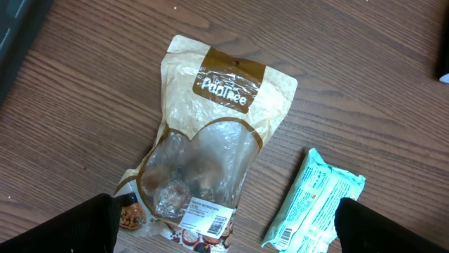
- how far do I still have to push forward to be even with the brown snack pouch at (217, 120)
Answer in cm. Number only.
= 15.8
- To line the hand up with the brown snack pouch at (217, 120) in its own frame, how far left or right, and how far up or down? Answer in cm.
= left 0.8 and down 3.2
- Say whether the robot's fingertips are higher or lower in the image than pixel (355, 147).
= lower
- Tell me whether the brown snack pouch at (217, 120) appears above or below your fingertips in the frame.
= above
